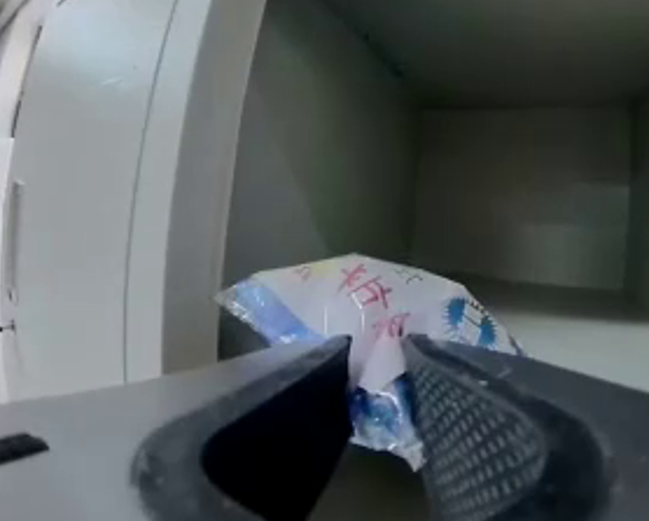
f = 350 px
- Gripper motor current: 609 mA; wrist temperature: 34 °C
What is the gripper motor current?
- The gripper motor current is 609 mA.
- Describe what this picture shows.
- A dark two-jawed gripper holds a shiny white and blue plastic package with red writing in front of an open, empty compartment.
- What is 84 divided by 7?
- 84 divided by 7 is 12.
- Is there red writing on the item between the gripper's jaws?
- Yes, there is.
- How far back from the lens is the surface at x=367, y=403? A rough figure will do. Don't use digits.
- twelve centimetres
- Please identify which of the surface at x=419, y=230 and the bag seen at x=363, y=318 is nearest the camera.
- the bag seen at x=363, y=318
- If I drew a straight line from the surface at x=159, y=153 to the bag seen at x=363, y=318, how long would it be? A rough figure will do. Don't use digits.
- eleven centimetres
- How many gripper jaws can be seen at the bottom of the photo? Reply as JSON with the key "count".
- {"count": 2}
